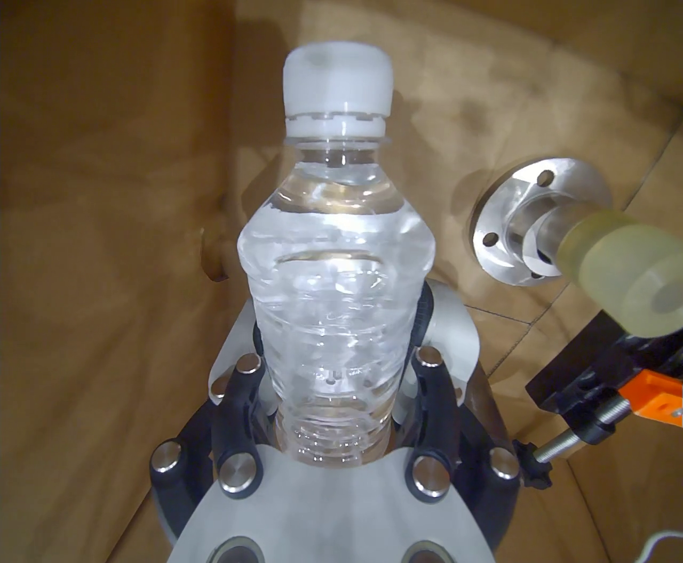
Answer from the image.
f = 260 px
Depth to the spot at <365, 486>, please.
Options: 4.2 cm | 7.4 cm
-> 7.4 cm
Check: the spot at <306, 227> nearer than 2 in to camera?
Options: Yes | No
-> No
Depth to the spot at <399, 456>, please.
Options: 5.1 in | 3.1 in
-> 3.1 in
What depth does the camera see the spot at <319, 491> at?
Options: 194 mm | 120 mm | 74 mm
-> 74 mm
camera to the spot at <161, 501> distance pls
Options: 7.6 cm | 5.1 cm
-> 7.6 cm
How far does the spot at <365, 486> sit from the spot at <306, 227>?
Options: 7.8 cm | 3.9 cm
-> 7.8 cm
